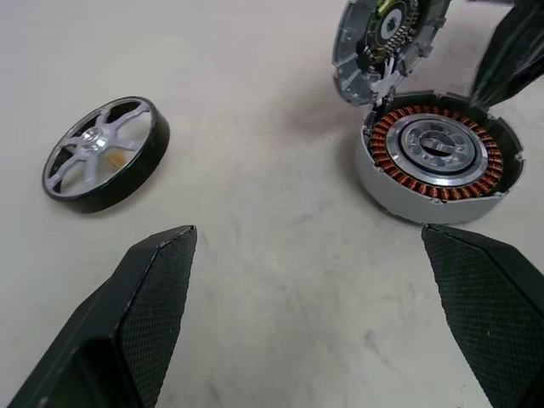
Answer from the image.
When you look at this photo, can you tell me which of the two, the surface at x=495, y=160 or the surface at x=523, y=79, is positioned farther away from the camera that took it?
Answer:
That's the surface at x=495, y=160.
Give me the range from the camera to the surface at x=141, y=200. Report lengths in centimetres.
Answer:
It's roughly 20.5 centimeters from the lens.
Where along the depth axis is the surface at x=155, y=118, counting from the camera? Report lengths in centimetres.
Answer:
About 20.5 centimeters from the camera.
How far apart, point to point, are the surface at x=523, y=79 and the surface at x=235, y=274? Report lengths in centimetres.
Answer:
~17.2 centimeters
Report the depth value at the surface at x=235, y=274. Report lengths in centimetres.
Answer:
That's 17.6 centimeters.
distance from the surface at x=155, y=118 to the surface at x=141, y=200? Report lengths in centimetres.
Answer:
Just about 5.1 centimeters.
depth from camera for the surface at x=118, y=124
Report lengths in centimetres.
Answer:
Roughly 21.8 centimeters.
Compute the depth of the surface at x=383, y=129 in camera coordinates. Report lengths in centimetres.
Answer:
That's 20.5 centimeters.
